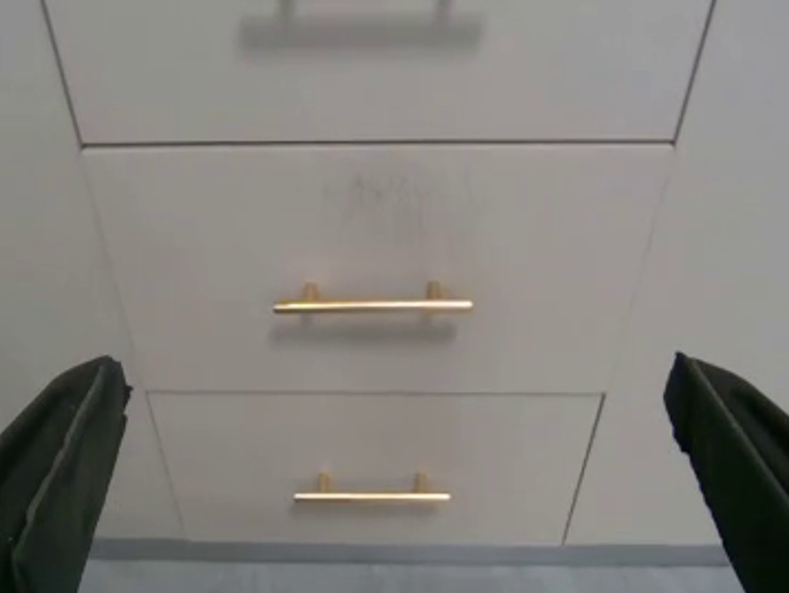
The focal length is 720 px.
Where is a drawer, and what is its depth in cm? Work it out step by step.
Location: (190, 69)
Endpoints: (65, 71), (690, 71)
Apparent size = 690 − 65 = 625 px
Actual size ≈ 37.8 cm
Depth = focal length × actual size ÷ apparent size = 720 × 37.8 ÷ 625 = 43.5 cm
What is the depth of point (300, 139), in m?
0.461
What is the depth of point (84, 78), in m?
0.439
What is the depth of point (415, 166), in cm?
46.9
